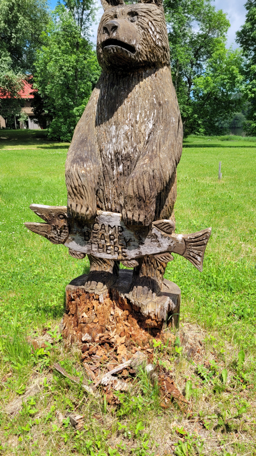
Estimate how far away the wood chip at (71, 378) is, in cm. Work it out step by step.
Edges: (53, 364), (94, 393)
True size ≈ 32.5 cm
Size in pixels = √((94 - 53)² + (393 - 364)²) = 50 px
Focal length ≈ 320 px
Distance from the camera = focal length × true size / size in pixels = 320 × 32.5 / 50 = 208.0 cm
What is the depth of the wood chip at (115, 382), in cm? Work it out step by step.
Edges: (102, 377), (130, 390)
True size ≈ 19.8 cm
Size in pixels = √((130 - 102)² + (390 - 377)²) = 31 px
Distance from the camera = focal length × true size / size in pixels = 320 × 19.8 / 31 = 204.4 cm
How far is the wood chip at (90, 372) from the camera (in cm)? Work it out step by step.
Edges: (84, 362), (94, 380)
True size ≈ 13.5 cm
Size in pixels = √((94 - 84)² + (380 - 362)²) = 21 px
Distance from the camera = focal length × true size / size in pixels = 320 × 13.5 / 21 = 205.7 cm
